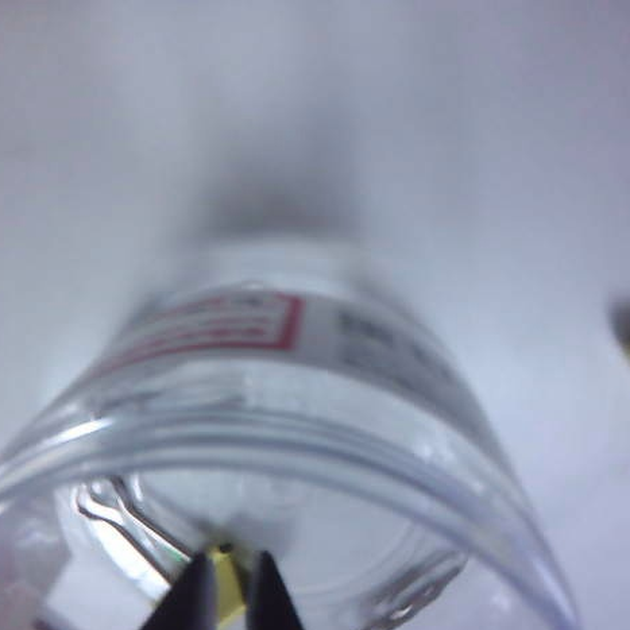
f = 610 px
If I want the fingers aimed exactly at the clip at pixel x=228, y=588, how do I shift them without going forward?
left by 0.007 metres, down by 0.044 metres
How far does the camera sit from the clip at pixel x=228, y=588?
~0.143 metres
